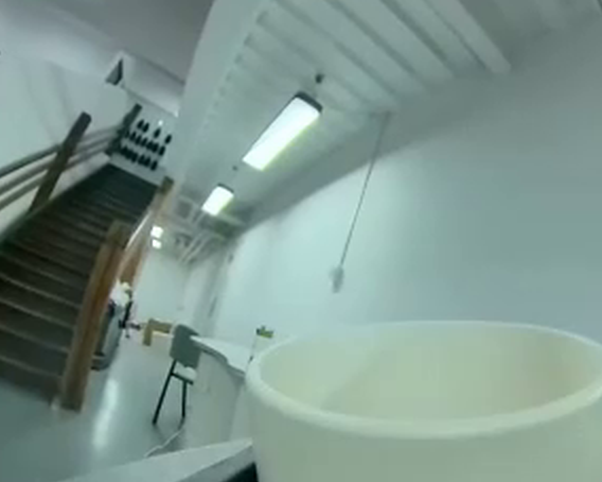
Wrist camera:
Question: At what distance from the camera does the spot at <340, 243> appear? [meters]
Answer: 2.13 m

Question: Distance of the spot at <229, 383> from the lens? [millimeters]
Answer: 1659 mm

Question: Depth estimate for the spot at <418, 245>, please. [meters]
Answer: 1.41 m

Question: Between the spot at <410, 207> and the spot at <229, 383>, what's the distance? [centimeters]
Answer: 132 cm

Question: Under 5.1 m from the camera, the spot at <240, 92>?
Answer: Yes

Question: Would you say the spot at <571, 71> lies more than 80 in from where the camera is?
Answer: No

